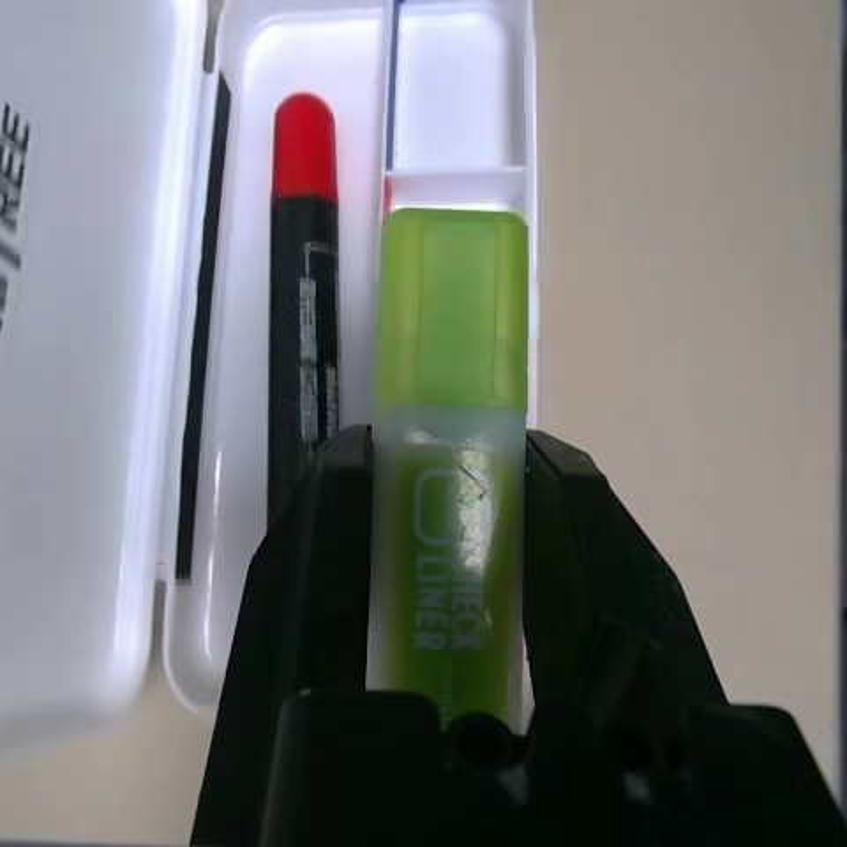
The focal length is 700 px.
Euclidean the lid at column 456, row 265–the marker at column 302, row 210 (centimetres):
8.4
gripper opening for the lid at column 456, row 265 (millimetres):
22
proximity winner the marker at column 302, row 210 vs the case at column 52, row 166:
case
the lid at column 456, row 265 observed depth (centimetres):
10.6
